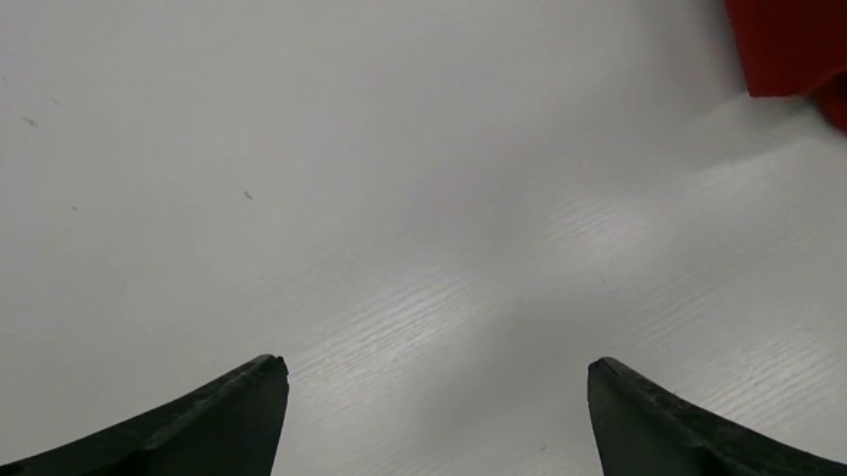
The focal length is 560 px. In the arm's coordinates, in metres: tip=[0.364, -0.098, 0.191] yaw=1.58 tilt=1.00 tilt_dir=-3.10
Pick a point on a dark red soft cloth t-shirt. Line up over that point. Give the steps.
Dark red soft cloth t-shirt: pixel (823, 17)
Spot straight below the gripper: (464, 365)
Gap right in the image ≈ 0.184 m
Gap up in the image ≈ 0.173 m
Image right, in the arm's axes = (cos(yaw), sin(yaw)) = (cos(1.58), sin(1.58)) = (-0.009, 1.000)
Image up, in the arm's axes = (-sin(yaw), cos(yaw)) = (-1.000, -0.009)
Move = gap right × image right + gap up × image up = 0.184 × (-0.009, 1.000) + 0.173 × (-1.000, -0.009) = (-0.175, 0.182) m
New position = tip + move = (0.364, -0.098) + (-0.175, 0.182) = (0.189, 0.084) m
Length of the move = √((-0.175)² + 0.182²) = 0.252 m
Lined up already (within 0.02 m)? 0.252 ≥ 0.02, so no
